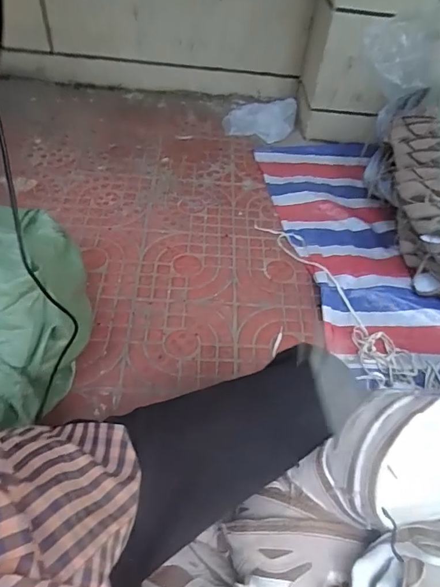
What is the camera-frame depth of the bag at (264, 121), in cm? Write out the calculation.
Edge pixels: (223, 126), (296, 118)
Actual size parallel to the image plane ≈ 28.2 cm
Apparent size = √((296 − 223)² + (126 − 118)²) = 73 px
Focal length ≈ 430 px
Distance = focal length × actual size / apparent size = 430 × 28.2 / 73 = 166.1 cm
